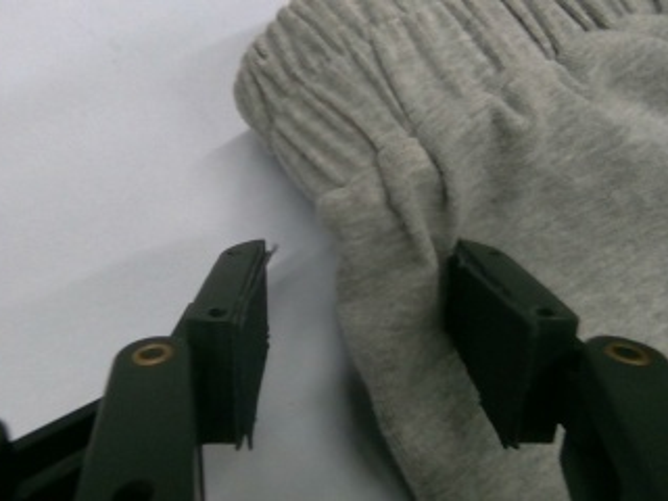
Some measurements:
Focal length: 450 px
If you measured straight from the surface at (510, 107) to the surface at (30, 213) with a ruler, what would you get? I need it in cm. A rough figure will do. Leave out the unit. 12
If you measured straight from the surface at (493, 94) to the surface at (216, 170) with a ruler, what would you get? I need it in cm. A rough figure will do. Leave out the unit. 7
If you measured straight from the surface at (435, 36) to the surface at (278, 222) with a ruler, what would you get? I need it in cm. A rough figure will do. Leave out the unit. 6
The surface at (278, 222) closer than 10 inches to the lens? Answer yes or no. Yes
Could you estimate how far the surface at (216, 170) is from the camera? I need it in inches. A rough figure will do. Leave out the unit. 5
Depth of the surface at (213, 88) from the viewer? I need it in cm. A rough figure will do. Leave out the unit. 14
